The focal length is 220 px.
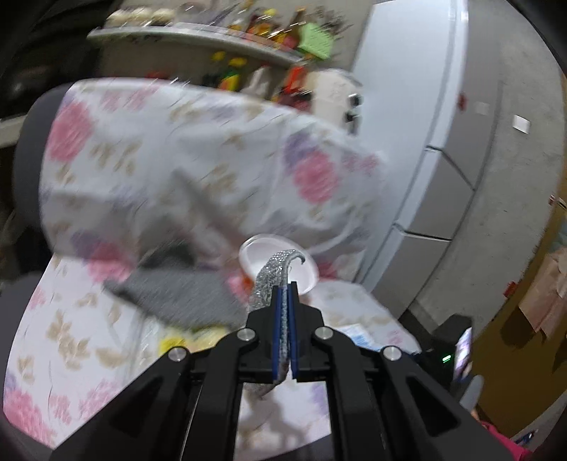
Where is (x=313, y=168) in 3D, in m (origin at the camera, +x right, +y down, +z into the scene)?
(0.063, -0.143, 0.424)

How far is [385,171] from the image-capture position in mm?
496

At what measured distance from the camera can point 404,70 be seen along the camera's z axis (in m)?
0.511

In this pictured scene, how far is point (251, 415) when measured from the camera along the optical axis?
19.1 cm

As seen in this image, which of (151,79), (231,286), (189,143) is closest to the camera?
(189,143)

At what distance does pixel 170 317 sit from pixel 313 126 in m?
0.428

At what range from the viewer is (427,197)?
525 millimetres

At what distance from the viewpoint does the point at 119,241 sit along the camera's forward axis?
0.304 m

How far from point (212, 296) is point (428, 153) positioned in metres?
0.645

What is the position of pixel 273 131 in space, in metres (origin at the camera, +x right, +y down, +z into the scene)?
(-0.017, -0.197, 0.365)

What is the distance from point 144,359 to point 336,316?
0.351 m

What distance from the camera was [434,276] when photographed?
948mm

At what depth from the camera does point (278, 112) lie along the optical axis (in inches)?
14.50

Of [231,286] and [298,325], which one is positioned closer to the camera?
[298,325]

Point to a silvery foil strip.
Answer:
(275, 280)

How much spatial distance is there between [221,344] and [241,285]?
36.0 cm

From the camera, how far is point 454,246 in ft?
2.802
